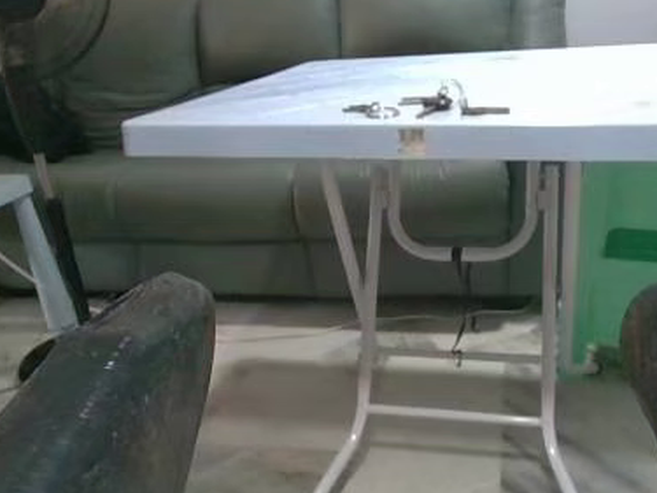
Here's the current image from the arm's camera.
the surface at (391, 183) camera range - 51 inches
closer to viewer the surface at (572, 479) vs the surface at (288, 120) - the surface at (288, 120)
the surface at (479, 99) observed depth - 36 inches
